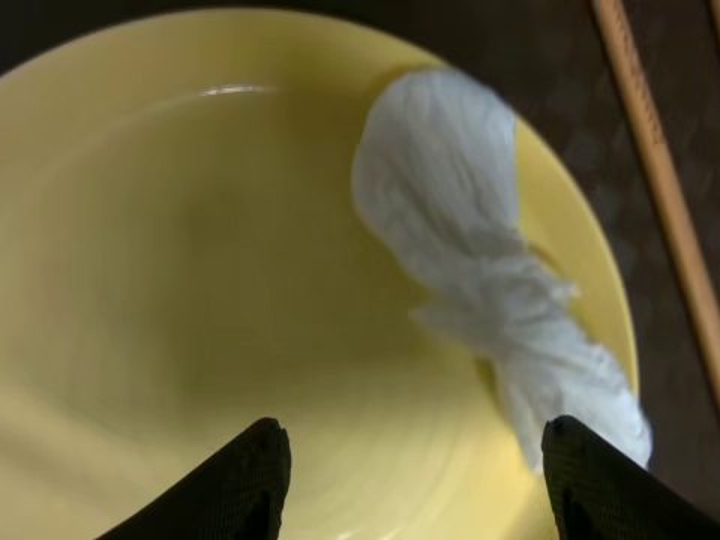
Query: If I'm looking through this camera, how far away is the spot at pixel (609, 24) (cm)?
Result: 14.2 cm.
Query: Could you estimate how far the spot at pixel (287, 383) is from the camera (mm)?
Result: It's roughly 133 mm from the lens.
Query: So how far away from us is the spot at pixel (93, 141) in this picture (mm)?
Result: I'd say 124 mm.
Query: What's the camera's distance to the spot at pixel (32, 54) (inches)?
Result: Close to 5.3 in.
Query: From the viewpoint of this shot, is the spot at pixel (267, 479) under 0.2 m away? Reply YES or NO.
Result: YES.
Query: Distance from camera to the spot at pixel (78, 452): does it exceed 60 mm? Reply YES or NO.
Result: YES.
